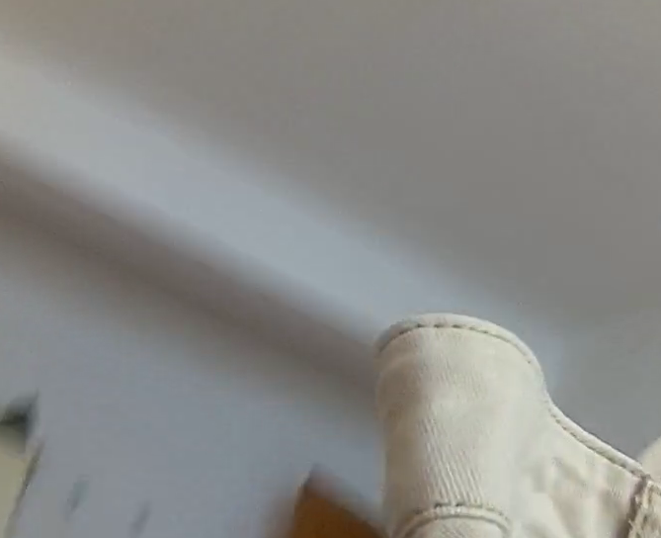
depth of the spot at pixel (548, 0) (meters):
1.49
depth of the spot at pixel (93, 329) (meters):
2.96
depth of the spot at pixel (353, 334) (meters):
2.68
depth of the spot at pixel (642, 98) (meters):
1.61
depth of the spot at pixel (629, 28) (meters):
1.47
